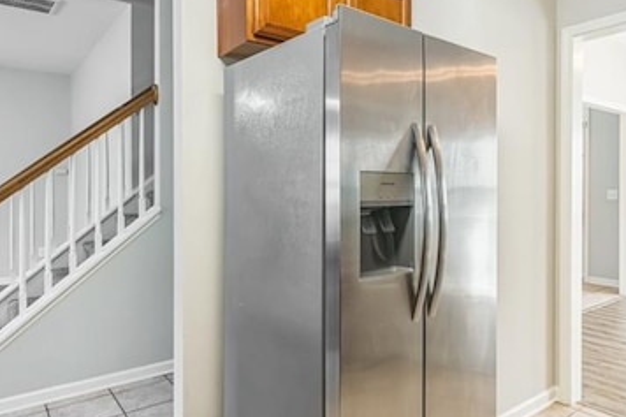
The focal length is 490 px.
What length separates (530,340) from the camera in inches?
104

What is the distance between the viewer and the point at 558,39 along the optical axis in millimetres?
2753

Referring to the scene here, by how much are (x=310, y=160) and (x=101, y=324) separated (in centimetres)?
225

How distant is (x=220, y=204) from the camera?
2456 millimetres

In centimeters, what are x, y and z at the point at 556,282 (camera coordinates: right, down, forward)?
(146, 44, 276)

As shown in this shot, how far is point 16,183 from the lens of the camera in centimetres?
313

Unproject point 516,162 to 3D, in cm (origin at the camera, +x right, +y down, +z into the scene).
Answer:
(112, -25, 256)

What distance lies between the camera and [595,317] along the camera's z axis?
4.61 m

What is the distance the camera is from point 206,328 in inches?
94.9

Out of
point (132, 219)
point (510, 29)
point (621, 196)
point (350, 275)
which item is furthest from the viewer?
point (621, 196)

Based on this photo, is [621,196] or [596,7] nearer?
[596,7]

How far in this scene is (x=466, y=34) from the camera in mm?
2373

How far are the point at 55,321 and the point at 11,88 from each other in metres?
5.15

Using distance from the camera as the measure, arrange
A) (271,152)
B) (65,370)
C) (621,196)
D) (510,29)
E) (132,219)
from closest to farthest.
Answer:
(271,152) → (510,29) → (65,370) → (132,219) → (621,196)

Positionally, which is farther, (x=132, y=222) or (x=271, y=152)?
(x=132, y=222)

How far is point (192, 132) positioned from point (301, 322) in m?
1.10

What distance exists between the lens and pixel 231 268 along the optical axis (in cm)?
228

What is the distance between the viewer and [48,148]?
24.1 ft

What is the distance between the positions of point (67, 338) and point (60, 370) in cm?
19

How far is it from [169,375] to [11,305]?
44.7 inches

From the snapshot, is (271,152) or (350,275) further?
(271,152)

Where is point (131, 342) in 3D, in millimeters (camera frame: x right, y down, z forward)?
(-1167, 879, 3425)

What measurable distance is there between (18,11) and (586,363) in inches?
232
